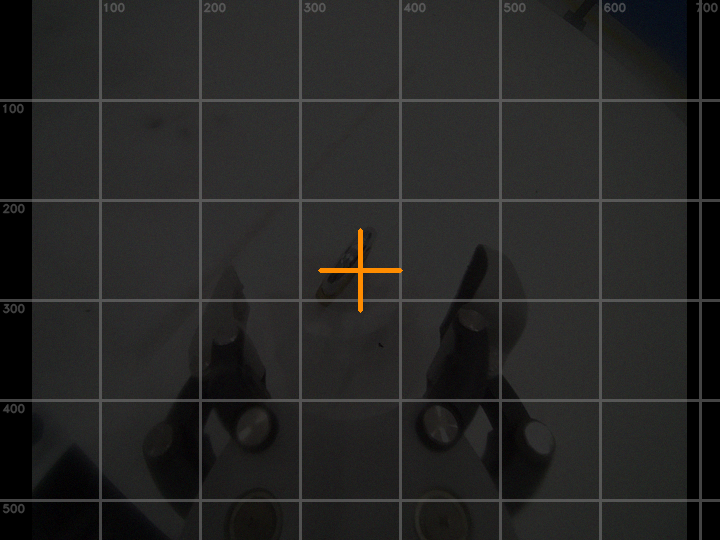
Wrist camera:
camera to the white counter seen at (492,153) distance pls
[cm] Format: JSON {"value_cm": 21.1}
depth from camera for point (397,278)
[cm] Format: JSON {"value_cm": 17.5}
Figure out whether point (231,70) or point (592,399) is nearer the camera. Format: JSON {"value": "point (592,399)"}
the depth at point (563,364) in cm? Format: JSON {"value_cm": 17.4}
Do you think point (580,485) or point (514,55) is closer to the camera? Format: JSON {"value": "point (580,485)"}
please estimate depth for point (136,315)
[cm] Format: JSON {"value_cm": 14.9}
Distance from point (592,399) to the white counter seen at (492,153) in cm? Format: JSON {"value_cm": 20.9}
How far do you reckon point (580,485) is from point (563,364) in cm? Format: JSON {"value_cm": 8.5}
